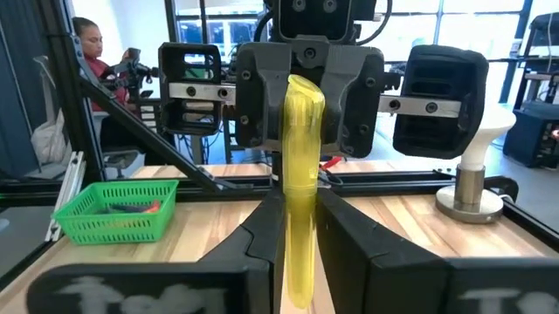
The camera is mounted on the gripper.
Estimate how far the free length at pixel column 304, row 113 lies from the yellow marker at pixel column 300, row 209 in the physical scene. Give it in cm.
3.4
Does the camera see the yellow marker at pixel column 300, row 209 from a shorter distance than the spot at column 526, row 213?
yes
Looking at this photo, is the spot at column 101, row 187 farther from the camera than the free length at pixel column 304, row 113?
yes
